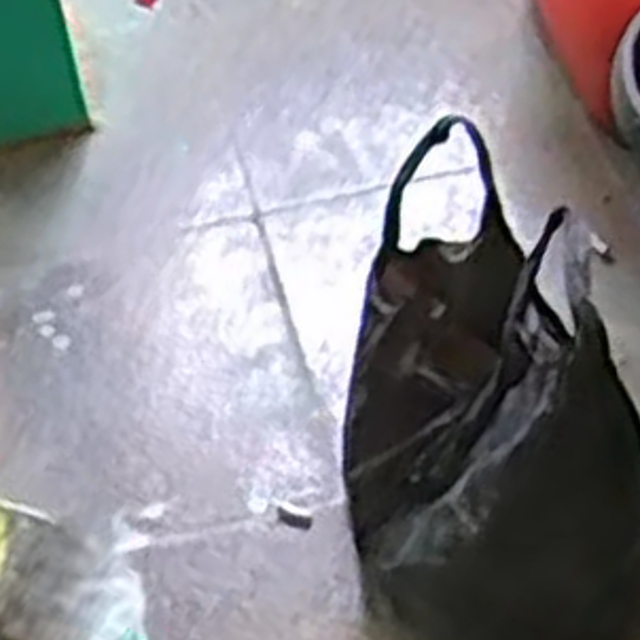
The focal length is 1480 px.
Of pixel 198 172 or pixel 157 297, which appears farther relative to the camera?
pixel 198 172

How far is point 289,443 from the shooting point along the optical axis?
1099mm

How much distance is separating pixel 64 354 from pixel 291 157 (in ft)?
1.001

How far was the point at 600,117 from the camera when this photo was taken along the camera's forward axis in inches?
51.53

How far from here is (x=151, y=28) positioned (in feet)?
5.024

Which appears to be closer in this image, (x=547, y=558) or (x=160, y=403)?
(x=547, y=558)

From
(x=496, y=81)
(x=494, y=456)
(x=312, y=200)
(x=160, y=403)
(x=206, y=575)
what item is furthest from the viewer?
(x=496, y=81)

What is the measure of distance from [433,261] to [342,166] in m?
0.353

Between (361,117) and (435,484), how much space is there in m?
0.506

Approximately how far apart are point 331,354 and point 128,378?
159 mm

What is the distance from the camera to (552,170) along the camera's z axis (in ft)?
4.338

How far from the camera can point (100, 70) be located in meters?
1.478

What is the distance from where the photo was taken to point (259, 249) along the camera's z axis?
1.277 metres

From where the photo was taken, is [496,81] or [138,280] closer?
[138,280]

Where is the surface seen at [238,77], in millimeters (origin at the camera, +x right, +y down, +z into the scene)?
(-81, -241, 1461)

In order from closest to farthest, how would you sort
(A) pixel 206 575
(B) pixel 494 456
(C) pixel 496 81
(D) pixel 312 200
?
1. (B) pixel 494 456
2. (A) pixel 206 575
3. (D) pixel 312 200
4. (C) pixel 496 81

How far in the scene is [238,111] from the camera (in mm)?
1433

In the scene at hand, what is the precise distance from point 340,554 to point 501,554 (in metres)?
0.132

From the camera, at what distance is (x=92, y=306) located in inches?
47.81

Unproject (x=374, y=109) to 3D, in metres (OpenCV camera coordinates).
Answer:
(0.051, -0.198, 1.381)

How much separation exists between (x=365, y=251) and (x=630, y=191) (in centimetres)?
24.7

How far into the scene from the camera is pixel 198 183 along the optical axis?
53.29 inches

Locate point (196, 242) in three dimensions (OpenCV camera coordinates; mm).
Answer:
(-107, -68, 1290)
